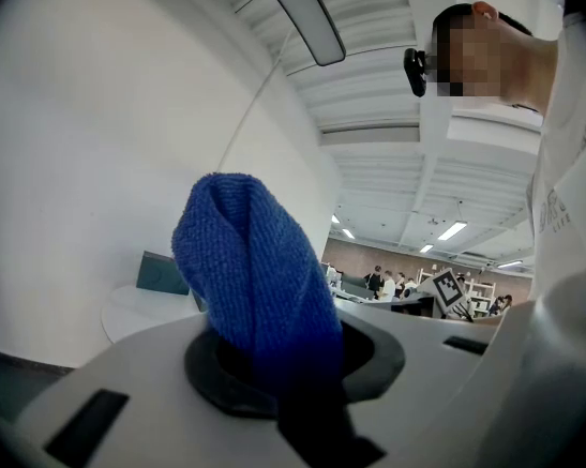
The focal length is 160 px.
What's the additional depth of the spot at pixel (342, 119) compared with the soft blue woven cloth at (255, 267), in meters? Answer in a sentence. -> From the viewpoint, the spot at pixel (342, 119) is farther than the soft blue woven cloth at (255, 267) by approximately 1.34 meters.
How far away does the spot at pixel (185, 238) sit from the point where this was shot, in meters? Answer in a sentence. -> The spot at pixel (185, 238) has a depth from the camera of 0.07 meters.
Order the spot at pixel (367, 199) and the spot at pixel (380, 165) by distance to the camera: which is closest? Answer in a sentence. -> Out of the spot at pixel (367, 199) and the spot at pixel (380, 165), closest to the camera is the spot at pixel (380, 165).
